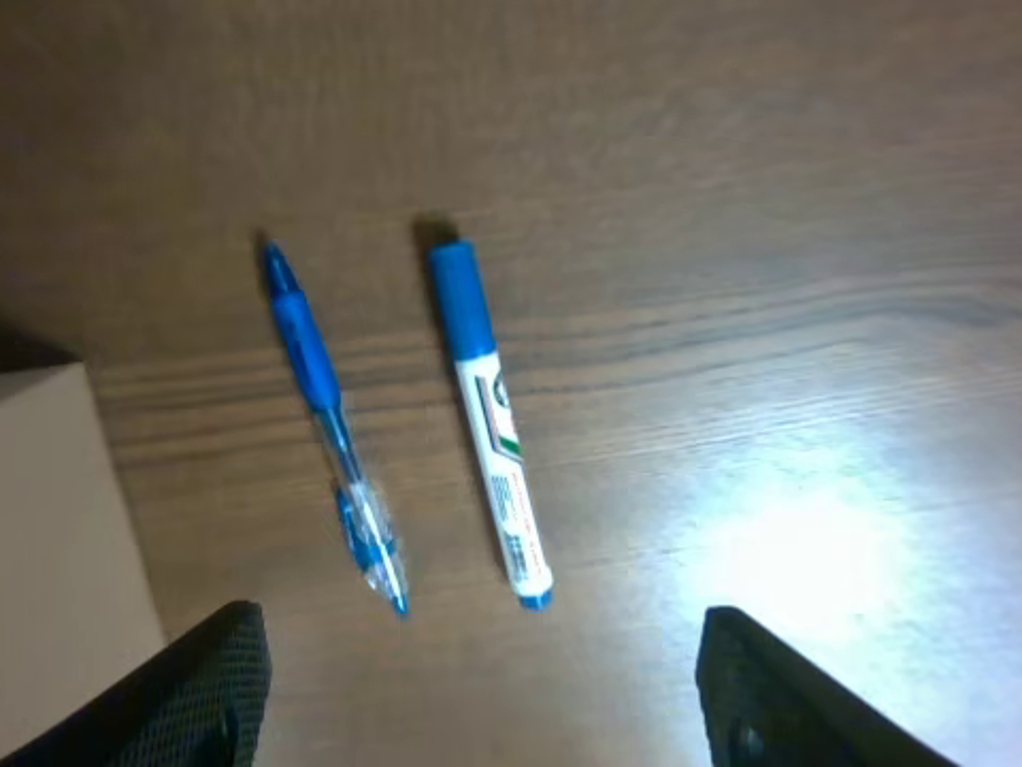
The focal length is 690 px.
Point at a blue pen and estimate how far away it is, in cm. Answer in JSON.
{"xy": [371, 540], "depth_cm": 25.3}
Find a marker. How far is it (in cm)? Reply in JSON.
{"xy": [460, 297], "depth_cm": 22.6}
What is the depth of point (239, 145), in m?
0.221
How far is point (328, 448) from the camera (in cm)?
25.1
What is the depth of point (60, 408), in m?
0.215
